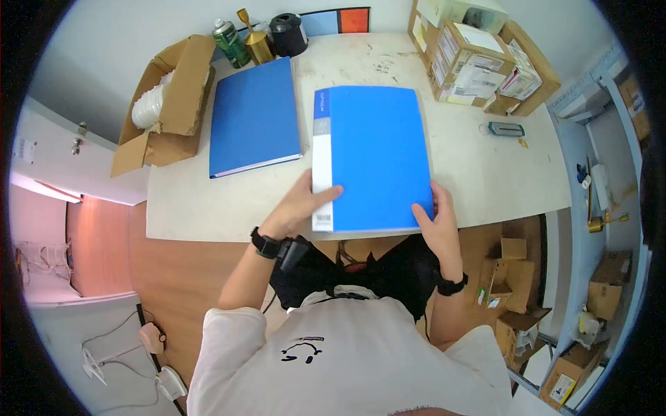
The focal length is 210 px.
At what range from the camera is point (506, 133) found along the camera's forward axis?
1.320ft

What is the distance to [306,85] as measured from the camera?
0.484 meters

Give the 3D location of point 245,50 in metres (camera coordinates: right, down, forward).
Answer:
(-0.254, -0.425, 0.460)

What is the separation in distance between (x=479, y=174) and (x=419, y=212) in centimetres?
19.4

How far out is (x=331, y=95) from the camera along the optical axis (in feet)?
1.410

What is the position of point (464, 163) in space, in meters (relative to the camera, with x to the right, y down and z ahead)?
(0.296, -0.078, 0.410)

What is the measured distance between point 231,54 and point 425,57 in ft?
1.800

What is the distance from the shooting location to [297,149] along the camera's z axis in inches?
17.39

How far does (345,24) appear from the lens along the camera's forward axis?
0.503 m

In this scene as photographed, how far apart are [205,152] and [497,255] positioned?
4.441 feet

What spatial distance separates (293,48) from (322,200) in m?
0.461

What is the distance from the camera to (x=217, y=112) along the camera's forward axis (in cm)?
47.5

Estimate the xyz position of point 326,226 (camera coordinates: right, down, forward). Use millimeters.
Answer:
(-13, 48, 367)

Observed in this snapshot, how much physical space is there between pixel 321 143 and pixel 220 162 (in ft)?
0.804

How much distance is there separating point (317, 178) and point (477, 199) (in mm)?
347

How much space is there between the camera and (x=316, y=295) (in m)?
0.528

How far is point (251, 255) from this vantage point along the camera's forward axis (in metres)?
0.332

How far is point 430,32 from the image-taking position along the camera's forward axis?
0.367 metres
